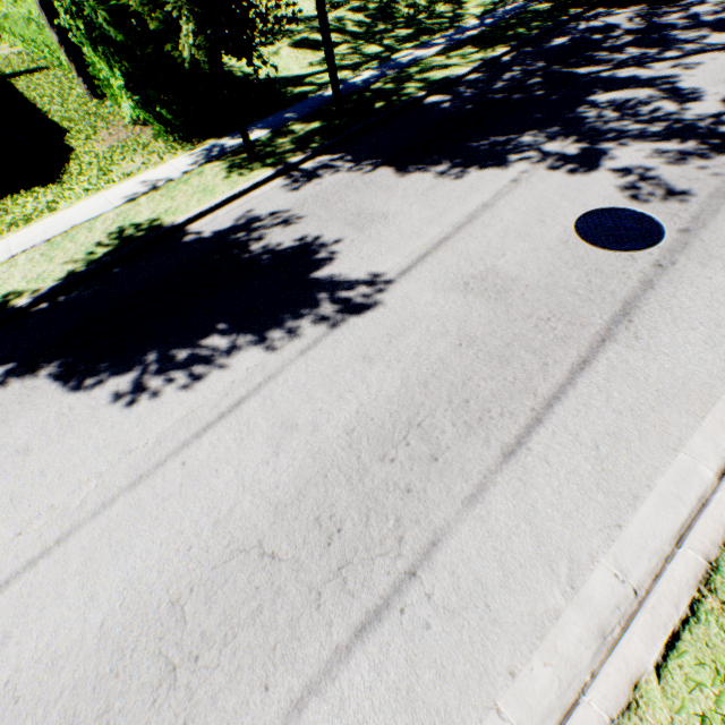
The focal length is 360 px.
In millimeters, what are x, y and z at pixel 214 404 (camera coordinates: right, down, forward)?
(-1846, 531, 4527)

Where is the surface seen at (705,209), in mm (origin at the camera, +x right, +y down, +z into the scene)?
(4974, -2228, 5262)

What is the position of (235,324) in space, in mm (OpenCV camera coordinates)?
(-1888, -562, 5371)

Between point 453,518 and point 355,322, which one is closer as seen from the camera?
point 453,518

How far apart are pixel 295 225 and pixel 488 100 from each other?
244 inches

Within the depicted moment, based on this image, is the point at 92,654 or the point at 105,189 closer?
the point at 92,654

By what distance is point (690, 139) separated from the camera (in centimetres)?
640

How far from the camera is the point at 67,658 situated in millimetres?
3121

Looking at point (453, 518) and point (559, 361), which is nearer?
point (453, 518)

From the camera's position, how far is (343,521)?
345 centimetres

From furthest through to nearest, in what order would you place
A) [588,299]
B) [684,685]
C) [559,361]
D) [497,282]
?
[497,282], [588,299], [559,361], [684,685]

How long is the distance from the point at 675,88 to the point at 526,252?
638 cm

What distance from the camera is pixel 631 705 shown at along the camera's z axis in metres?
2.38

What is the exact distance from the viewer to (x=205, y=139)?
10133mm

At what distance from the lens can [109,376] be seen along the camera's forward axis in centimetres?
512

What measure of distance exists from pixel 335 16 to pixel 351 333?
17.0 m

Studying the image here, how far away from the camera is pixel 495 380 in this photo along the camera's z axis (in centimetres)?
412

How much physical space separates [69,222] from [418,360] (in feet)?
28.8

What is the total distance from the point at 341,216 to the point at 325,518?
5283 millimetres

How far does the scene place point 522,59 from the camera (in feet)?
33.6

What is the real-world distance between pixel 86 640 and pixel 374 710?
257cm

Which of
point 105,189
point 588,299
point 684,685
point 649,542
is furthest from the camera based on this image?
point 105,189

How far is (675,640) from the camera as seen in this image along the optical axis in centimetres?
253
